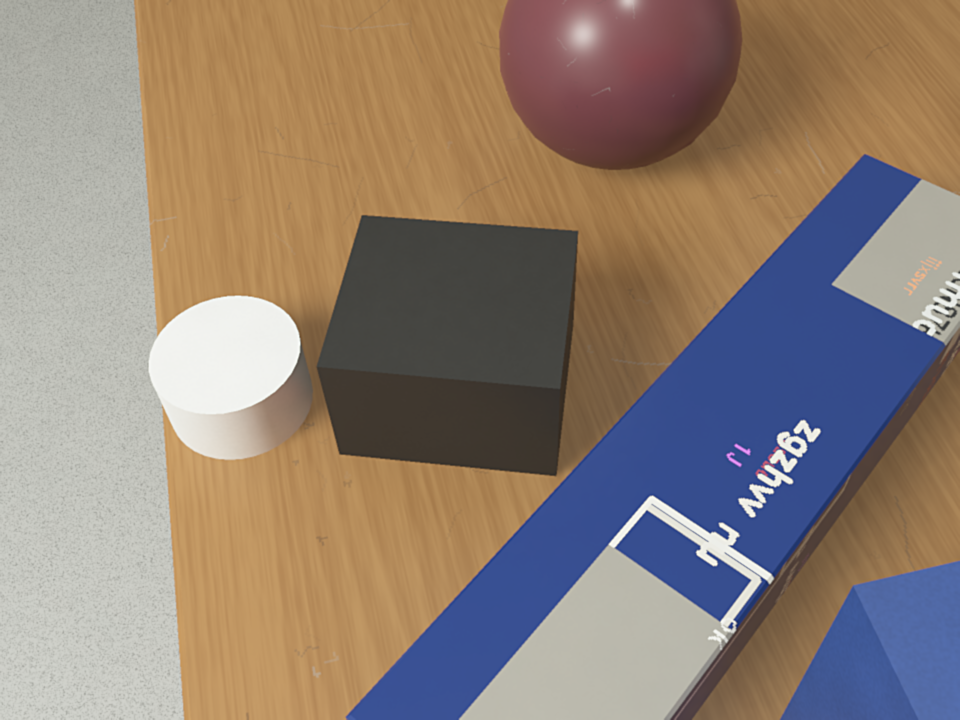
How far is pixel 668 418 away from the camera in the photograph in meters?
0.237

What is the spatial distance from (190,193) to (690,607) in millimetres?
215

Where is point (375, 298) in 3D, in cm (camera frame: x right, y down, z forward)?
(-2.6, -1.5, 25.8)

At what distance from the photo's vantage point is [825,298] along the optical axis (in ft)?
0.845

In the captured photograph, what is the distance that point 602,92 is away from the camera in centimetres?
29.0

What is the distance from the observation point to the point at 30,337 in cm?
118.2

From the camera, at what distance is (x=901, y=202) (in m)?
0.277

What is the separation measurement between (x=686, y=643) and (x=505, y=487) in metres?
0.075

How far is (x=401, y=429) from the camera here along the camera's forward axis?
0.858ft

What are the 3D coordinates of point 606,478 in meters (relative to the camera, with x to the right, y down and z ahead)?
(0.028, 0.026, 0.228)

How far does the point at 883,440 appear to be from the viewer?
247mm

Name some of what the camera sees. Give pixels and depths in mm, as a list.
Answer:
- cylinder (232, 377): 266 mm

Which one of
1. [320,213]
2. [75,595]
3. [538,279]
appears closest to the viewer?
[538,279]

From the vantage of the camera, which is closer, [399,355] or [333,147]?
[399,355]

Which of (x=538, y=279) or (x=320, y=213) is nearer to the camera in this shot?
(x=538, y=279)

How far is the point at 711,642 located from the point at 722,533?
0.080 feet

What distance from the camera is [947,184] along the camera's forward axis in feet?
1.081

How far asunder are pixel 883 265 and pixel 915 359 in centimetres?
3.0
